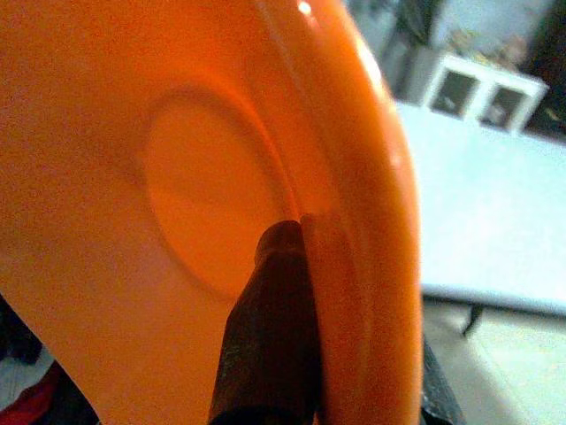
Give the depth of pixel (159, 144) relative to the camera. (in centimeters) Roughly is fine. 14
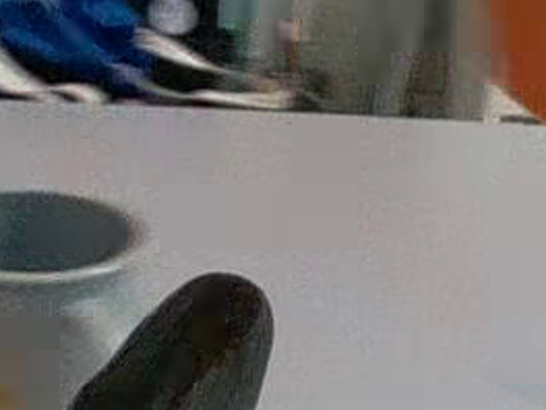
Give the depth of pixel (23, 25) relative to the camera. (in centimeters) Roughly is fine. 89
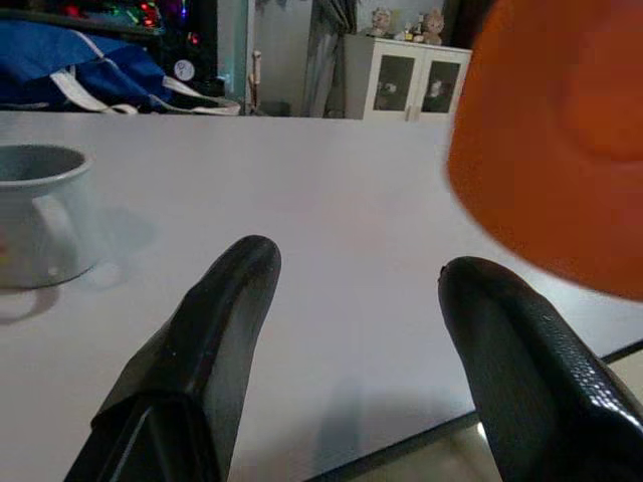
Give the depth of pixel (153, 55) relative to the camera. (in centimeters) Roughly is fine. 97
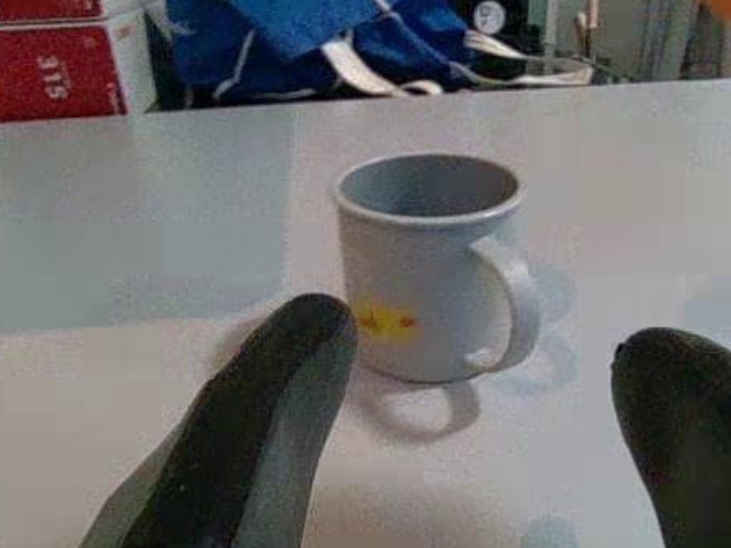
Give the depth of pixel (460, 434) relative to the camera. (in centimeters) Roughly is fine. 26
